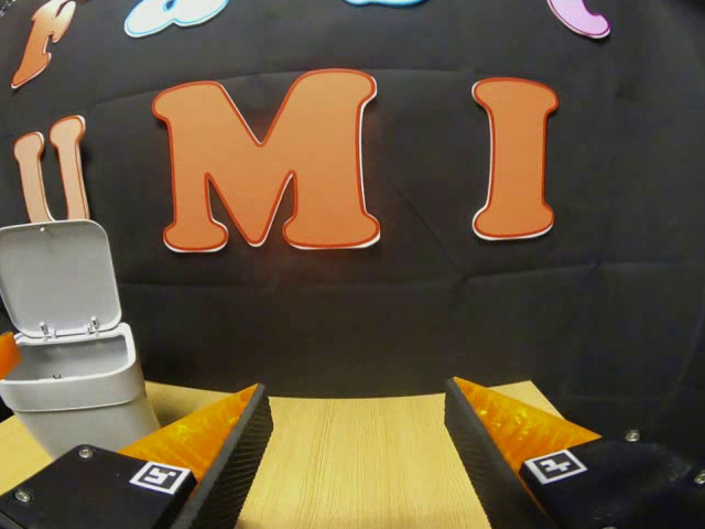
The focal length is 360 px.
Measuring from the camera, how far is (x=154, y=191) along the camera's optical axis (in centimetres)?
54.9

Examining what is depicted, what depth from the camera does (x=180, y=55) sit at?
1.602 feet

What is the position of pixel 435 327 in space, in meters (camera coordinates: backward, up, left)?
(-0.613, -0.130, -0.148)

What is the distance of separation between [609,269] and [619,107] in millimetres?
376

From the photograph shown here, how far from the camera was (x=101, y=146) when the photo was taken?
20.32 inches

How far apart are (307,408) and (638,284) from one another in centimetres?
75.1

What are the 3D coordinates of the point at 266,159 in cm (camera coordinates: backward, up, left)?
(-52.6, 18.8, 13.7)

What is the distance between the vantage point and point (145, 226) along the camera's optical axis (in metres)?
0.567

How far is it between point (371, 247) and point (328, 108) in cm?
26.3

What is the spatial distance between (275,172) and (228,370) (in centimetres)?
44.3

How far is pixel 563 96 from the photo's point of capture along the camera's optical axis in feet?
1.638

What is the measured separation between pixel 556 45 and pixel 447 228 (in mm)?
479

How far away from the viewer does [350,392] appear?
65.9cm

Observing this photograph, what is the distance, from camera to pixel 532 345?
2.047ft

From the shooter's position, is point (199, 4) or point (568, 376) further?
point (568, 376)

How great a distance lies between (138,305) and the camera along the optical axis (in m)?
0.611

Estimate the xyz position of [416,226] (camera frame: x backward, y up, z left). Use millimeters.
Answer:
(-561, 68, -104)

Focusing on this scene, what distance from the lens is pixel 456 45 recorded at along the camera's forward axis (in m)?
0.484

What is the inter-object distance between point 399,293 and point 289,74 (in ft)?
1.502
